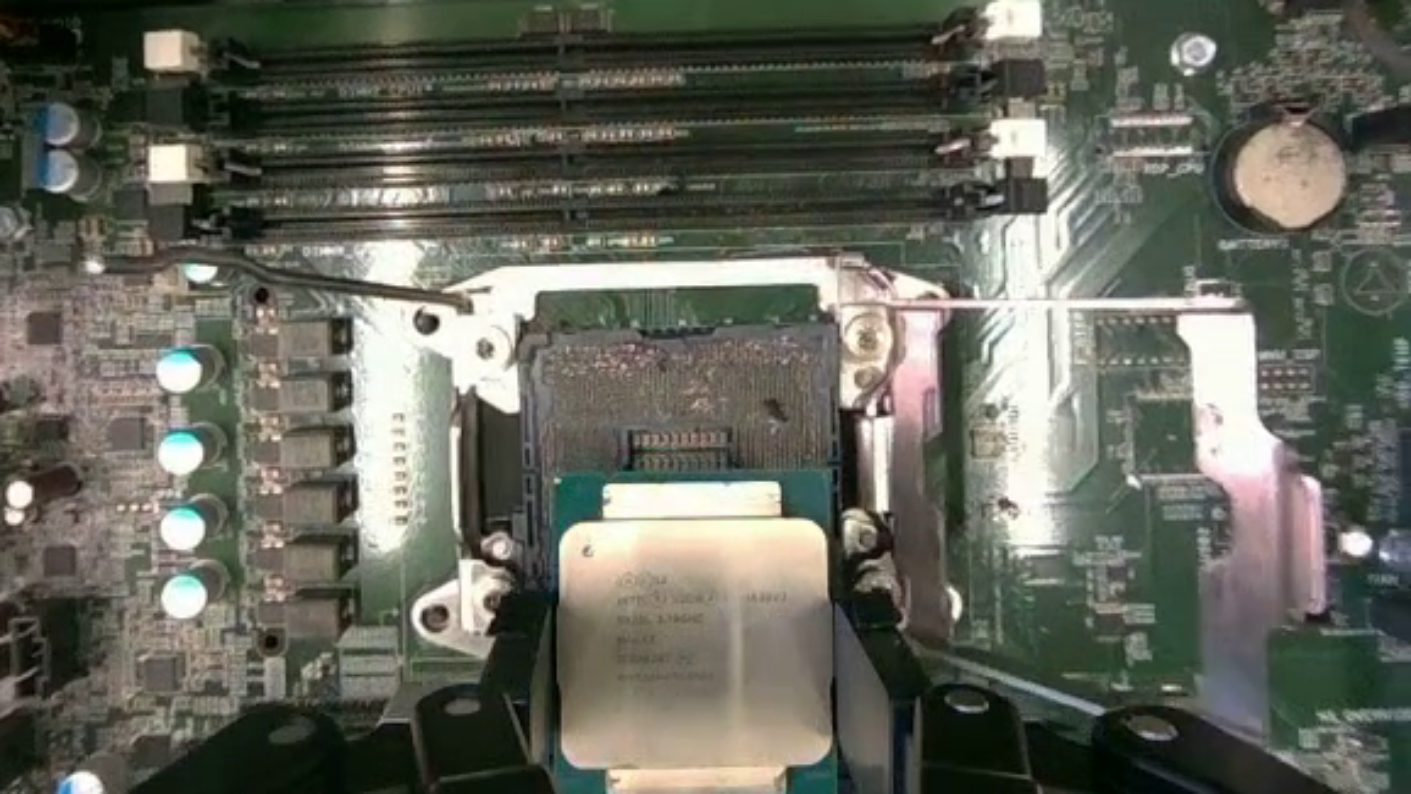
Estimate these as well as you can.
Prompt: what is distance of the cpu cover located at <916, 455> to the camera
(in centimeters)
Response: 17.2 cm

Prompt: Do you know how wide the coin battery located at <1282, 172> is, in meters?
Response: 0.023 m

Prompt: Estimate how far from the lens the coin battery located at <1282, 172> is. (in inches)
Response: 6.9 in

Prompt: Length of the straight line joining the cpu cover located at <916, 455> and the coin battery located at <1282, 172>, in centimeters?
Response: 8.5 cm

